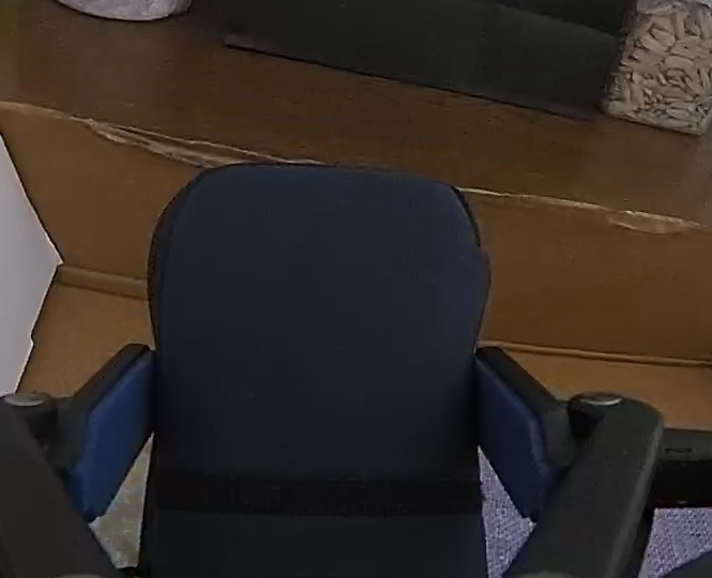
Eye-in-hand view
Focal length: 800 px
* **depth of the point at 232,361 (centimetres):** 13
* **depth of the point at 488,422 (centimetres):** 13
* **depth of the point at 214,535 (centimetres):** 13
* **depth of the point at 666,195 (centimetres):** 47
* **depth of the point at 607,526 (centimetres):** 8
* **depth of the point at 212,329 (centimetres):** 14
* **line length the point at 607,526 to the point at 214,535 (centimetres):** 7
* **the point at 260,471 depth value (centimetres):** 13
